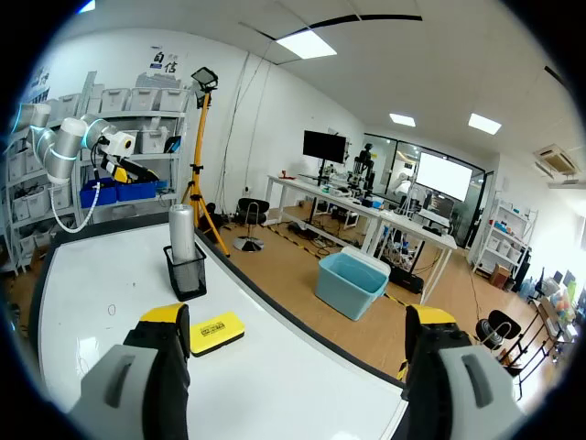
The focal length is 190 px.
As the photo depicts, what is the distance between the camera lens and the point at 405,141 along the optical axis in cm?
462.9

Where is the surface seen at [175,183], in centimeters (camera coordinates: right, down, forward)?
(-139.7, -46.2, 185.4)

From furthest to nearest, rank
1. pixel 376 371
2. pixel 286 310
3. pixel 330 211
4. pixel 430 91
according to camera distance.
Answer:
pixel 330 211, pixel 430 91, pixel 286 310, pixel 376 371

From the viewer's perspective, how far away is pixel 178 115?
1.362m

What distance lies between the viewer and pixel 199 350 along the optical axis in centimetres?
22.4

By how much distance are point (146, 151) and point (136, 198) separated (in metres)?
0.451

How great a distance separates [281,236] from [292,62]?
283.4 cm

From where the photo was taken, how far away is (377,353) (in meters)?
1.061

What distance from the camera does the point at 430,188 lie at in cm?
166.2

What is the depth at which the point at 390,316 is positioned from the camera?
4.702 ft

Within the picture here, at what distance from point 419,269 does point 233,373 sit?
10.017ft

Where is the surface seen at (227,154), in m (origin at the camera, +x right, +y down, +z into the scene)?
(-1.008, -1.004, 2.523)

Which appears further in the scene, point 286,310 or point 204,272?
point 286,310

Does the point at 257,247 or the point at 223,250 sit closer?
the point at 223,250

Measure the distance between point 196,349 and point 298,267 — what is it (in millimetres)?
1798

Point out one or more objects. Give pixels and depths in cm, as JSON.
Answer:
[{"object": "probe", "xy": [183, 236], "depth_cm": 31.3}]

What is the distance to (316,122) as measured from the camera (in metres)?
3.669

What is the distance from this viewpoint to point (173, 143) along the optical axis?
4.980 ft
